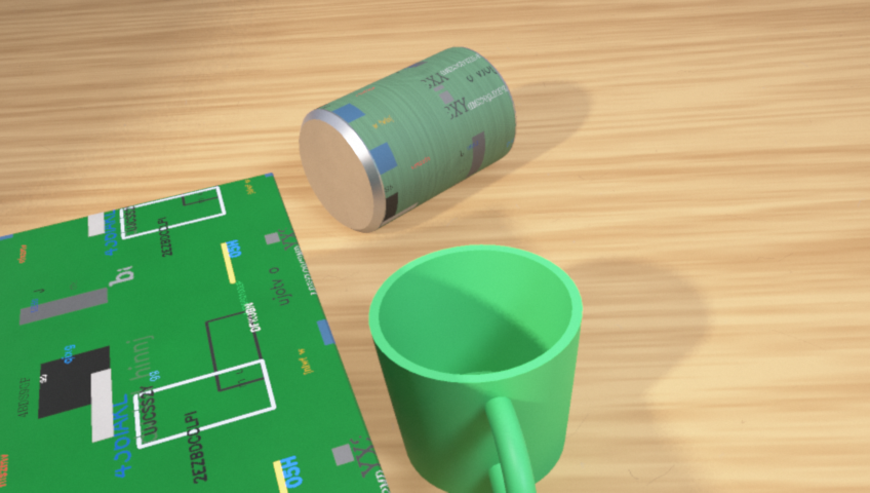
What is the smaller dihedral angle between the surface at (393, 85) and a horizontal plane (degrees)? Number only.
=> 2
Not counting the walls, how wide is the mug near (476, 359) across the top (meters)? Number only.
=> 0.073
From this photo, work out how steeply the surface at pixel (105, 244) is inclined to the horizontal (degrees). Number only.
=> 0
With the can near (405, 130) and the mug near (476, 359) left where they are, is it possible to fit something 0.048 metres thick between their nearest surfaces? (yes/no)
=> yes
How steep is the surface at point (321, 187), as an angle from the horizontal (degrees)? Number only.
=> 90
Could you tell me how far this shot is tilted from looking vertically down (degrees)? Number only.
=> 55
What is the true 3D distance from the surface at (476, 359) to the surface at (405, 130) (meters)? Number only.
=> 0.140
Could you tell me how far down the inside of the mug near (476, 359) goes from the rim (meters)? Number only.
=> 0.063
